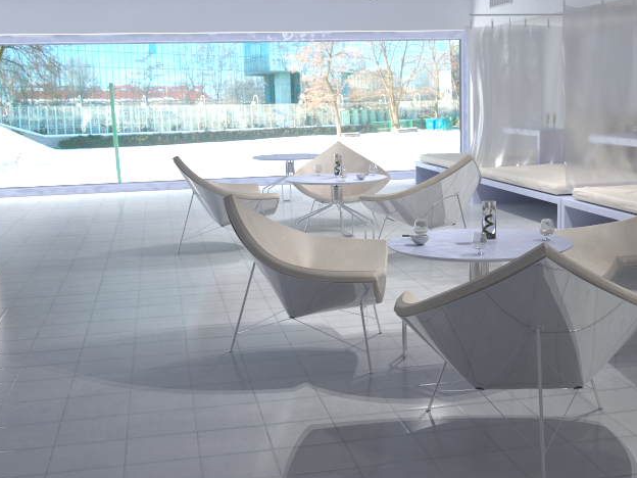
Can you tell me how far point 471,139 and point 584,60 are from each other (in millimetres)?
5249

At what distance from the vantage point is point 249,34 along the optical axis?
11851 millimetres

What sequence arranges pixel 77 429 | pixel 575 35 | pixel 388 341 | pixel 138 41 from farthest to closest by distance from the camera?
pixel 138 41, pixel 575 35, pixel 388 341, pixel 77 429

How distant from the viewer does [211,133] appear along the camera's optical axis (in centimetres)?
1358

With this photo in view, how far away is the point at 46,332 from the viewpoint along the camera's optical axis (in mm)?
4854

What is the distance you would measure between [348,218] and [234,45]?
18.2 feet

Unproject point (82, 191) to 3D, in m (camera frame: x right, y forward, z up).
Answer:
(-3.03, 11.79, 0.61)

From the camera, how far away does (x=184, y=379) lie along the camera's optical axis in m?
3.97

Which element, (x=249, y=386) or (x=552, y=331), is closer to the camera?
(x=552, y=331)

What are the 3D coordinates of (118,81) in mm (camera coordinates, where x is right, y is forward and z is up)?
(-2878, 13243, 2279)

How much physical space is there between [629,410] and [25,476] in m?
2.17

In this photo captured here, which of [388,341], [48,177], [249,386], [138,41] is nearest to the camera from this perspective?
[249,386]

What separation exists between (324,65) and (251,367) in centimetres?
1014

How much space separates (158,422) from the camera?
345cm

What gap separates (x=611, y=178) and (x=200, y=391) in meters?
4.91

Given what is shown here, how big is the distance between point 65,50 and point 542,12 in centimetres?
681

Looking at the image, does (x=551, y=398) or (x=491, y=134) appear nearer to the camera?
(x=551, y=398)

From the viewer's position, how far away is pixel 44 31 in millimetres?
11286

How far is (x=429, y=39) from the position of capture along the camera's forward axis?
40.3 ft

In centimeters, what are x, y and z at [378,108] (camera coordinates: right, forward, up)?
(93, 1397, 201)

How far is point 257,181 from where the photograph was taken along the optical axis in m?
12.2

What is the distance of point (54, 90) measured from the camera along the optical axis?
13.1 meters

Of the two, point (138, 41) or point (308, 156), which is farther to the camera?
point (138, 41)
